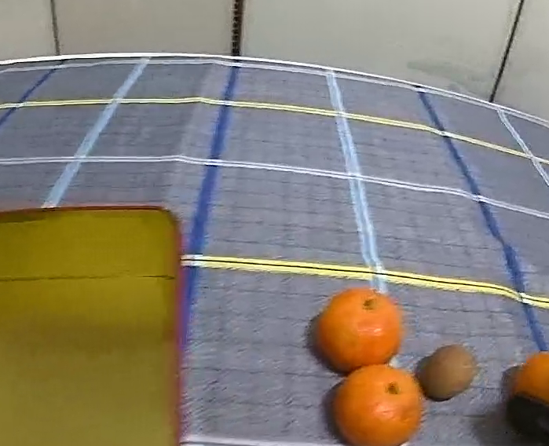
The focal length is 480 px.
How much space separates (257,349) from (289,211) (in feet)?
0.372

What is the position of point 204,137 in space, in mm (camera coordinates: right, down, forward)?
(-55, -70, 383)

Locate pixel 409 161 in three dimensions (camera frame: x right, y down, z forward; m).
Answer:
(0.112, -0.055, 0.392)

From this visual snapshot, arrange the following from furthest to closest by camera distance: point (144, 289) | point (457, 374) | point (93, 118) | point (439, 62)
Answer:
point (439, 62)
point (93, 118)
point (144, 289)
point (457, 374)

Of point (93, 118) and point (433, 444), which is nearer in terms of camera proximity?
point (433, 444)

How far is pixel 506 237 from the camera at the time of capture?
330mm

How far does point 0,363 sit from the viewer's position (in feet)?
0.651

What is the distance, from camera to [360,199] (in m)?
0.337

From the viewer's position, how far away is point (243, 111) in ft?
1.408

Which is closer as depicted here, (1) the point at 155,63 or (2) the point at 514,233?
(2) the point at 514,233

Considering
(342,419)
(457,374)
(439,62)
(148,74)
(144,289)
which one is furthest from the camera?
(439,62)

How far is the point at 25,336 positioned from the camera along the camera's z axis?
0.212m

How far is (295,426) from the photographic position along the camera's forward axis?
0.637ft

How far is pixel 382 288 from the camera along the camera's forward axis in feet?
0.878

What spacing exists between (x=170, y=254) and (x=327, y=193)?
0.455ft

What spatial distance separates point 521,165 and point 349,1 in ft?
1.644

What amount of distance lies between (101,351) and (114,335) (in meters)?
0.011

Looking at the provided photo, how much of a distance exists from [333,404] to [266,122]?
0.900ft

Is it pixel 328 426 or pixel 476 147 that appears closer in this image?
pixel 328 426

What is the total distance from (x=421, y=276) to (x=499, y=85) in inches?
29.40

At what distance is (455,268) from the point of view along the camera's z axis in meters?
0.291

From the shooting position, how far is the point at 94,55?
538mm

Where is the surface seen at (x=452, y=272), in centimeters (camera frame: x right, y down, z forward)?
(11.2, 2.7, 28.8)
